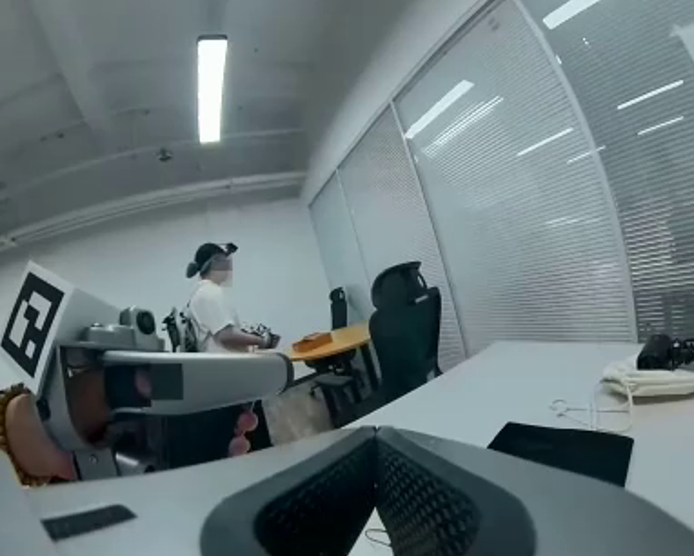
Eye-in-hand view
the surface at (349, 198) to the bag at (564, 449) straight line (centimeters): 269
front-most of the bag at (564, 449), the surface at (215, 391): surface at (215, 391)
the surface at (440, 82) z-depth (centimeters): 145
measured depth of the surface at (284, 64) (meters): 2.53
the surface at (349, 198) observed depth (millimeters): 2753
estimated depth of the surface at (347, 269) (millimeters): 3153
